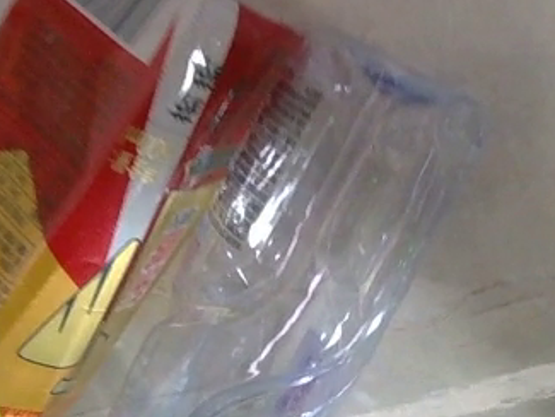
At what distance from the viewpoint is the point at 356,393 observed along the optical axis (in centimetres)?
20.9

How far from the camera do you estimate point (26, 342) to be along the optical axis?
17.2 cm

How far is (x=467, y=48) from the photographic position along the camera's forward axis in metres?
0.18

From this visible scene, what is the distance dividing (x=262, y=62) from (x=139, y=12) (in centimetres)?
3.0

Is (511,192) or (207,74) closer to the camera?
(207,74)

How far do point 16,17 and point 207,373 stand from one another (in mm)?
124

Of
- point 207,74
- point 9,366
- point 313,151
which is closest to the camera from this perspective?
point 207,74

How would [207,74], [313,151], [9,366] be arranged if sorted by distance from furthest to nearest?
[313,151], [9,366], [207,74]

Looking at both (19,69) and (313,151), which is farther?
(313,151)

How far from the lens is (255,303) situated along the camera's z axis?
0.702 ft

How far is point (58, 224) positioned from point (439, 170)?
10.4 centimetres

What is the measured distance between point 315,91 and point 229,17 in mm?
63

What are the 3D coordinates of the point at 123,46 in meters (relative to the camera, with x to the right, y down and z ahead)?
(-0.033, -0.035, 0.143)

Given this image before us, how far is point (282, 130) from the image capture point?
0.665ft

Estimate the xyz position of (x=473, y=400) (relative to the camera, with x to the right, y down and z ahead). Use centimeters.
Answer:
(5.8, 5.7, 19.8)

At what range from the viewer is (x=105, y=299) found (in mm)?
173

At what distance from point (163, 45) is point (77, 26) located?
22 millimetres

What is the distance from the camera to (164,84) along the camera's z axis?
14.3 cm

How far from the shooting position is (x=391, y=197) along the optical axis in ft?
0.64

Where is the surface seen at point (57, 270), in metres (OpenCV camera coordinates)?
(-0.052, 0.015, 0.162)

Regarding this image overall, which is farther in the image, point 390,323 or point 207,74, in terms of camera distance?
point 390,323

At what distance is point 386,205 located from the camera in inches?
7.77

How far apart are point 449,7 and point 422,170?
1.83 inches
